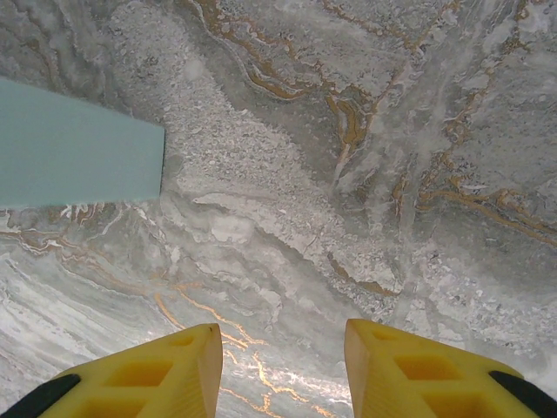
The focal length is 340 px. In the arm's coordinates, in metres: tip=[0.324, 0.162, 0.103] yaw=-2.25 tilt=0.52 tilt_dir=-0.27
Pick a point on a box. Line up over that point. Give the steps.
Box: at (79, 144)
Spot straight below the gripper: (319, 281)
Error right in the image ~ -0.086 m
Error up in the image ~ 0.064 m
Image right, in the arm's axes = (cos(yaw), sin(yaw)) = (cos(-2.25), sin(-2.25)) = (-0.628, -0.778)
Image up, in the arm's axes = (-sin(yaw), cos(yaw)) = (0.778, -0.628)
Move = error right * image right + error up * image up = -0.086 * (-0.628, -0.778) + 0.064 * (0.778, -0.628) = (0.104, 0.027) m
New position = tip + move = (0.324, 0.162) + (0.104, 0.027) = (0.428, 0.189) m
Length of the move = sqrt(0.104**2 + 0.027**2) = 0.107 m
Lined up to begin with (within 0.02 m)? 0.107 >= 0.02, so no
